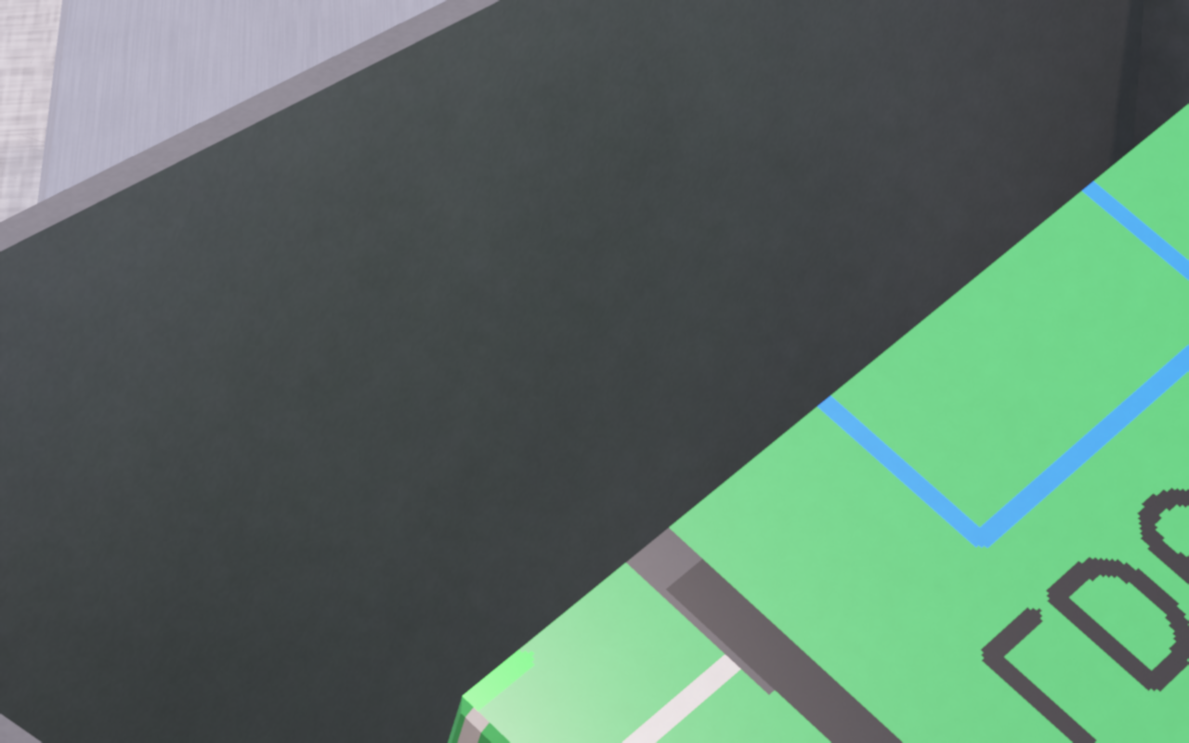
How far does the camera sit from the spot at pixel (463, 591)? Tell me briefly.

I'd say 43.7 cm.

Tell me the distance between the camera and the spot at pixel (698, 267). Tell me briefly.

Somewhere near 44.8 cm.

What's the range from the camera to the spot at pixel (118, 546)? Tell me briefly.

I'd estimate 38.6 cm.

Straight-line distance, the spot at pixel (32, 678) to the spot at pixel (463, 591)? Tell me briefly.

It's about 7.1 cm.

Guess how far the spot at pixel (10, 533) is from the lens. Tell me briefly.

The spot at pixel (10, 533) sits about 37.3 cm away.

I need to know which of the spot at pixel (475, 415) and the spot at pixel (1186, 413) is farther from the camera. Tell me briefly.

The spot at pixel (475, 415) sits farther back.

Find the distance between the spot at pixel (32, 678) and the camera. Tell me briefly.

I'd say 38.4 cm.

